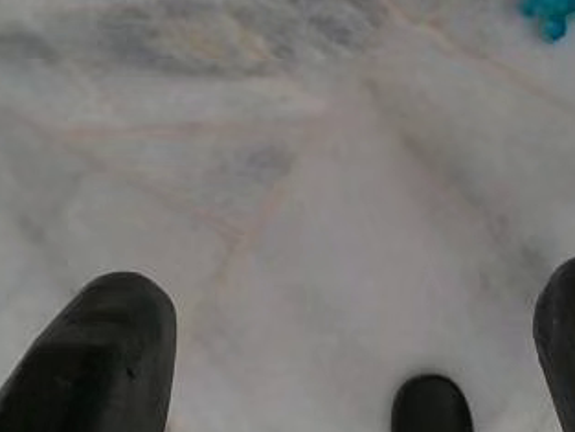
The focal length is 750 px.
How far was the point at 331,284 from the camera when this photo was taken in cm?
65.1

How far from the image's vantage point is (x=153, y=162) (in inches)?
26.62

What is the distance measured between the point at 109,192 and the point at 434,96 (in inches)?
11.91

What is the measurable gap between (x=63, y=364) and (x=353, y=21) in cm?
63.5

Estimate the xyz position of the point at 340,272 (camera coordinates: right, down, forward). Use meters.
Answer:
(0.047, 0.051, 0.652)

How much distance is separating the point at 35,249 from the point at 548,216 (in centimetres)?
45.7

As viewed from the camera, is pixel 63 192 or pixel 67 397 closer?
pixel 67 397

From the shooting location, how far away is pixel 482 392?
2.070 ft

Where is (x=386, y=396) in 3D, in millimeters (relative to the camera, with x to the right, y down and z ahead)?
(87, 158, 637)

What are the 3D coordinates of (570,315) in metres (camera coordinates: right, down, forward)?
(0.036, 0.013, 0.093)

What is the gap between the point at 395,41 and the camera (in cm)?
67.1

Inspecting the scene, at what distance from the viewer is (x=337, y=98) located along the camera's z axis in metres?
0.67

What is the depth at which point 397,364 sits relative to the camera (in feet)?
2.10

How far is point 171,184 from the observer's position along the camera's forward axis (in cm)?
67.3

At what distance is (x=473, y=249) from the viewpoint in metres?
0.65

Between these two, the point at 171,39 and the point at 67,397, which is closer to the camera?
the point at 67,397

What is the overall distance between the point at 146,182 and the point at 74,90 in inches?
4.27

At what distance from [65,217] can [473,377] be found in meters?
0.39

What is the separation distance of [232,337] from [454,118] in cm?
27.5

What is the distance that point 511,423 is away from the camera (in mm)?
626

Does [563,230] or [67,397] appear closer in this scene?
[67,397]
